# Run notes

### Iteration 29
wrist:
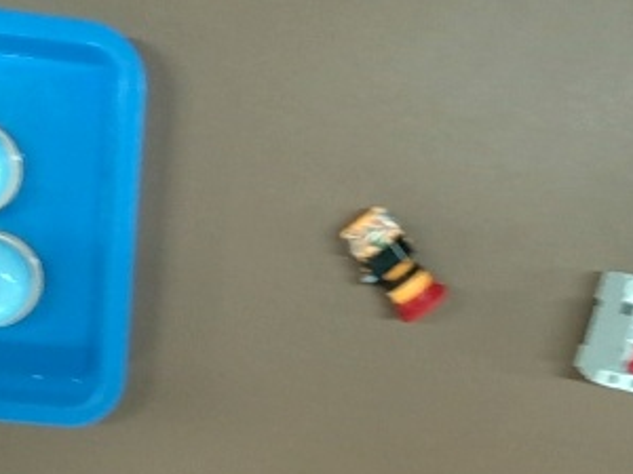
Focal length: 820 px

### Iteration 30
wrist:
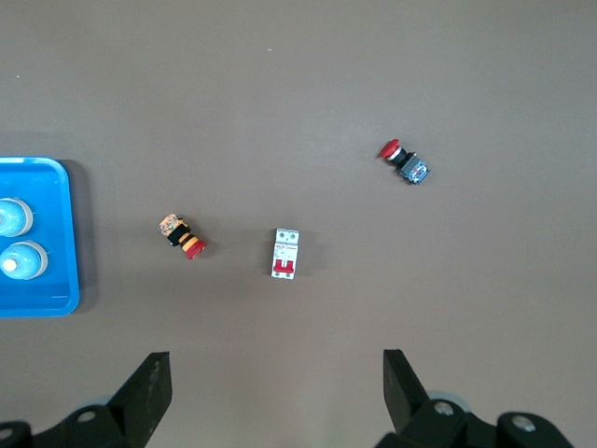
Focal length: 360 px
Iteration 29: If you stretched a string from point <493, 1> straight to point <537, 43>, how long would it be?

about 41 mm

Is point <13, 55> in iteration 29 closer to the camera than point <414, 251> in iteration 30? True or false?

true

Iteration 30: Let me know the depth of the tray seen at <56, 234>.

about 607 mm

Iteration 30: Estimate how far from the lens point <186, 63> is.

about 576 mm

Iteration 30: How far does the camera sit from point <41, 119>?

about 582 mm

